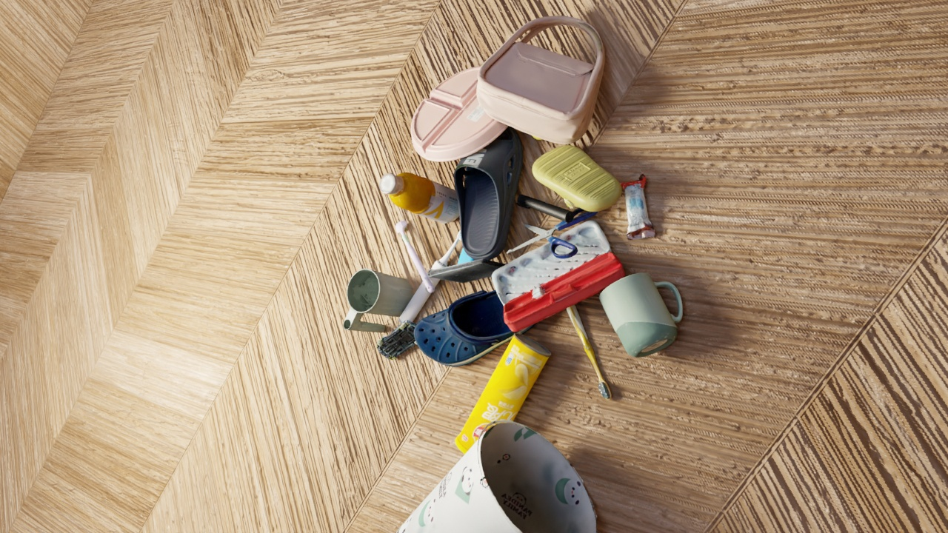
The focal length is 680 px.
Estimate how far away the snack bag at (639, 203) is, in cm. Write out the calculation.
Edge pixels: (632, 181), (641, 238)
Physical span parallel to the image plane ≈ 9.3 cm
Apparent span = √((641 − 632)² + (238 − 181)²) = 58 px
Distance = focal length × physical span ÷ apparent span = 680 × 9.3 ÷ 58 = 109.0 cm
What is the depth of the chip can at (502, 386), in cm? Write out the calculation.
Edge pixels: (530, 338), (465, 452)
Physical span parallel to the image plane ≈ 21.9 cm
Apparent span = √((530 − 465)² + (452 − 338)²) = 131 px
Distance = focal length × physical span ÷ apparent span = 680 × 21.9 ÷ 131 = 113.7 cm
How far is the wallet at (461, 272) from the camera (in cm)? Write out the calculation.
Edge pixels: (430, 277), (502, 263)
Physical span parallel to the image plane ≈ 12.9 cm
Apparent span = √((502 − 430)² + (277 − 263)²) = 73 px
Distance = focal length × physical span ÷ apparent span = 680 × 12.9 ÷ 73 = 120.2 cm
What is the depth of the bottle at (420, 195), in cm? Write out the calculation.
Edge pixels: (379, 181), (460, 210)
Physical span parallel to the image plane ≈ 15.4 cm
Apparent span = √((460 − 379)² + (210 − 181)²) = 86 px
Distance = focal length × physical span ÷ apparent span = 680 × 15.4 ÷ 86 = 121.8 cm
